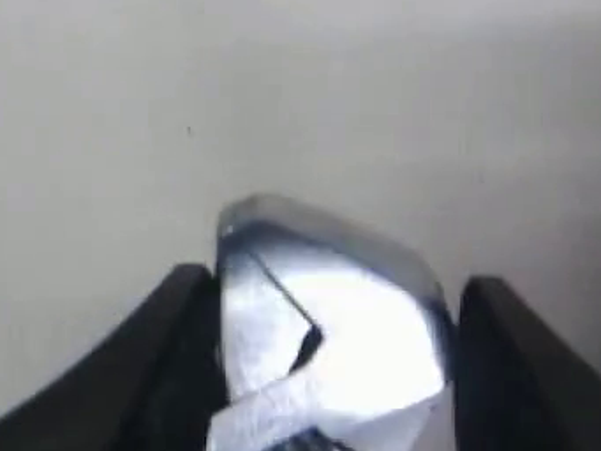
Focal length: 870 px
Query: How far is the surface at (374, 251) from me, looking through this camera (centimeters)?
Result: Estimated at 12.3 cm.
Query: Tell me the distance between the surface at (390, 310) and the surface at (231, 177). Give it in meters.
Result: About 0.087 m apart.
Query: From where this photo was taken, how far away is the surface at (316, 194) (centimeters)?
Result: The camera is 19.4 cm from the surface at (316, 194).
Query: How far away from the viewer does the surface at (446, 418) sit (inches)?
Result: 8.0 in or so.
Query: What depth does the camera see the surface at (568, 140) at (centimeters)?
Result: The camera is 17.5 cm from the surface at (568, 140).
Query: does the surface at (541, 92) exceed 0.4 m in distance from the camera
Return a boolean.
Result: false
